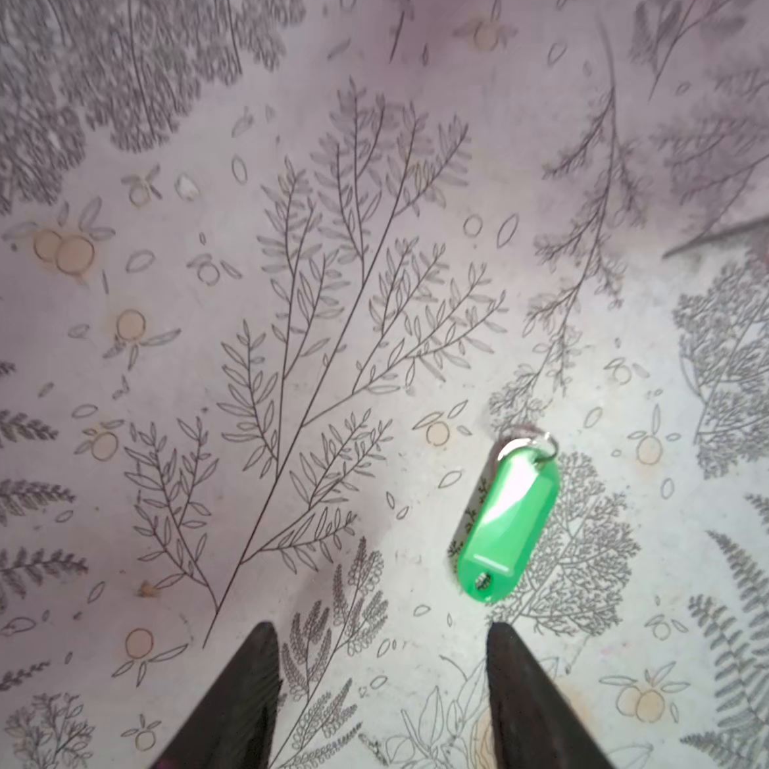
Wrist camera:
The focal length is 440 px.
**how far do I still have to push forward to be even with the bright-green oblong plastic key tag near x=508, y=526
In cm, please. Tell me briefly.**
4.5 cm forward.

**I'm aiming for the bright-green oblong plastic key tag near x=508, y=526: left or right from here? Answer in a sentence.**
For the bright-green oblong plastic key tag near x=508, y=526, it's right.

